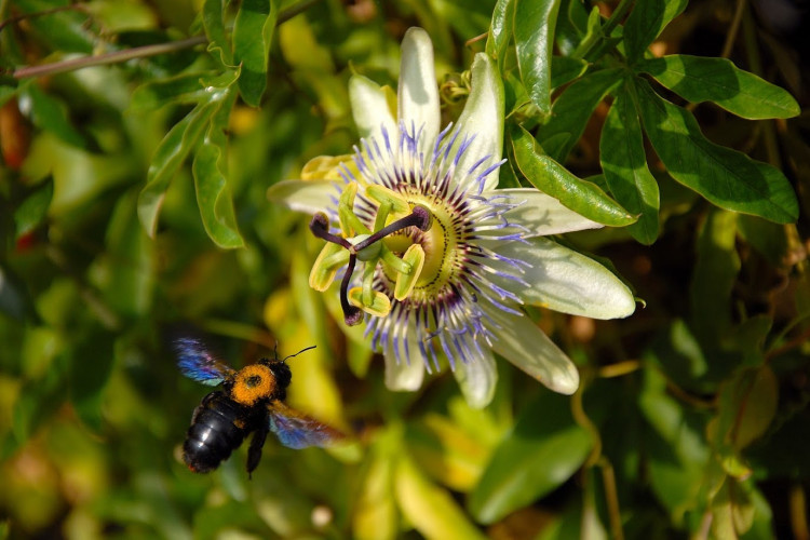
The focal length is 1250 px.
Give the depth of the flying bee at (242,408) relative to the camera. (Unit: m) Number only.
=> 0.272
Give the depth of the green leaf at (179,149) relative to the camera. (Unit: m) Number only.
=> 0.275
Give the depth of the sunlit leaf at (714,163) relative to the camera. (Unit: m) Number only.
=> 0.250
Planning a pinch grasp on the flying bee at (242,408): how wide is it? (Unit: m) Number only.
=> 0.038
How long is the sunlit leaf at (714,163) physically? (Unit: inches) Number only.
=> 1.5
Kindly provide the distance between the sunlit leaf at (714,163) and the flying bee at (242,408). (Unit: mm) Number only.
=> 112
